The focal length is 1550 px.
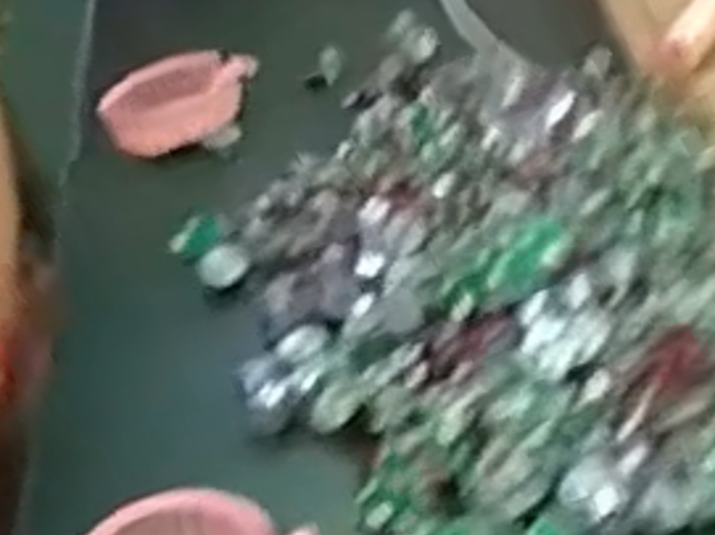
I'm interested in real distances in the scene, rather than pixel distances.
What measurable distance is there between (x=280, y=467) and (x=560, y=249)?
0.594ft

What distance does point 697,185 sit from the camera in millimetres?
831

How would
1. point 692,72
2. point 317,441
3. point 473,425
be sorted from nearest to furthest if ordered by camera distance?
point 473,425, point 317,441, point 692,72

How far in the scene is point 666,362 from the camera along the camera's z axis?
74.4 centimetres

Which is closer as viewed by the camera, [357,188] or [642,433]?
[642,433]

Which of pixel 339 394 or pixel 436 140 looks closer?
pixel 339 394

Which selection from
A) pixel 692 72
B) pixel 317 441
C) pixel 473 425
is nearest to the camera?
pixel 473 425

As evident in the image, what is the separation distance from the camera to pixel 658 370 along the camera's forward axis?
2.430ft

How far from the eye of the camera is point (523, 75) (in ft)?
3.066

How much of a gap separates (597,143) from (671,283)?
0.278 ft

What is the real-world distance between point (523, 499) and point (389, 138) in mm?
254

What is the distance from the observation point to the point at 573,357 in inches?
29.31

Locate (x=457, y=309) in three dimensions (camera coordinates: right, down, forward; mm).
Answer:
(49, 21, 762)

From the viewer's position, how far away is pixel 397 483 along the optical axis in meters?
0.729

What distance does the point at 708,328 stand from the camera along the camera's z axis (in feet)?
2.475

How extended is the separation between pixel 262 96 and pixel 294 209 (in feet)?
0.730

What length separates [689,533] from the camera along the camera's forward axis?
2.312 ft

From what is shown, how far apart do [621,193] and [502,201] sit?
0.061 metres

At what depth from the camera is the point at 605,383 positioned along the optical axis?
0.738 m

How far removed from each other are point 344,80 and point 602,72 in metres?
0.178

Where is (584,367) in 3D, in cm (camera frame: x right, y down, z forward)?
(10.8, 4.8, 74.2)

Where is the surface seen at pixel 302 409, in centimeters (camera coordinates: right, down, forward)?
(-2.8, 7.2, 78.1)
